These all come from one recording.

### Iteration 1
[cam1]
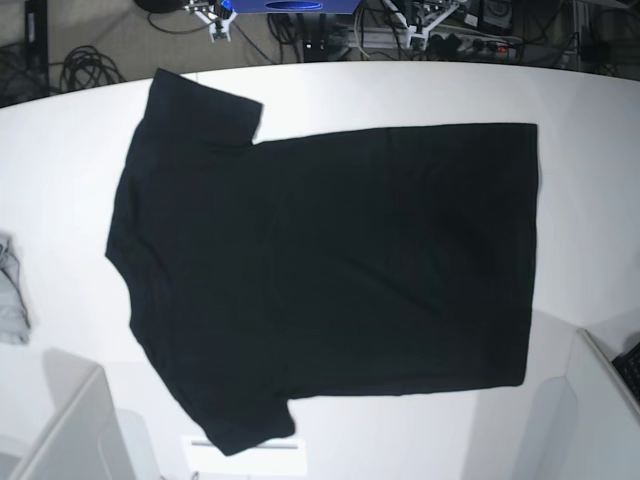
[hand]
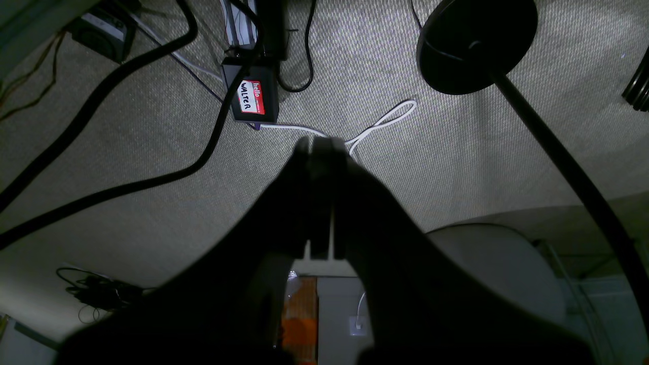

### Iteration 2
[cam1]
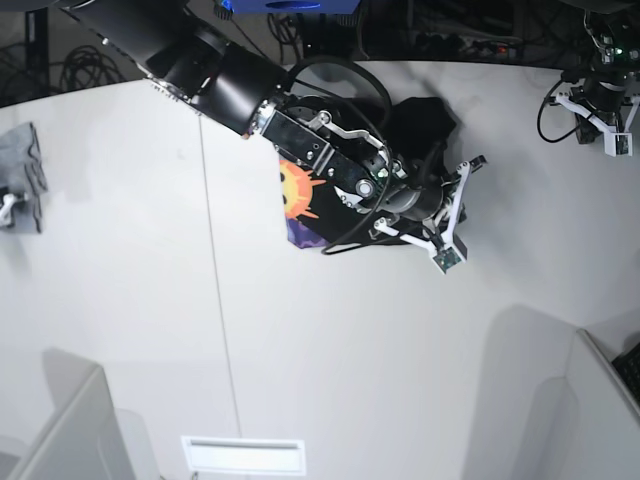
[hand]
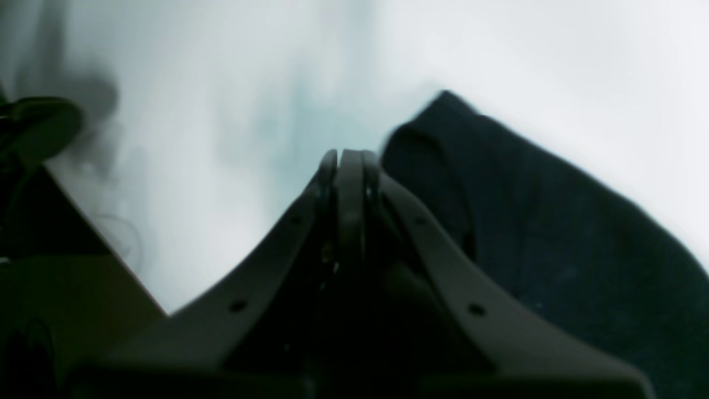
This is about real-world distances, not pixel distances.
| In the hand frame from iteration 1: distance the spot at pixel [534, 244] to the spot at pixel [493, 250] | 30.8 cm |
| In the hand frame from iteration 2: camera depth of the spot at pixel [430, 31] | 18.8 cm |
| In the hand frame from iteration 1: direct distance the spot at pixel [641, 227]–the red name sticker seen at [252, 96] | 154.0 cm |
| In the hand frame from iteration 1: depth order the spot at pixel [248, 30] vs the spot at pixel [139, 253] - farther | The spot at pixel [139, 253] |
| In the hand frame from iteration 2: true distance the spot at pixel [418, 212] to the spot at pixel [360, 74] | 14.5 cm |
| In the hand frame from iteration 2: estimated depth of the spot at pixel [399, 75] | 19.3 cm |
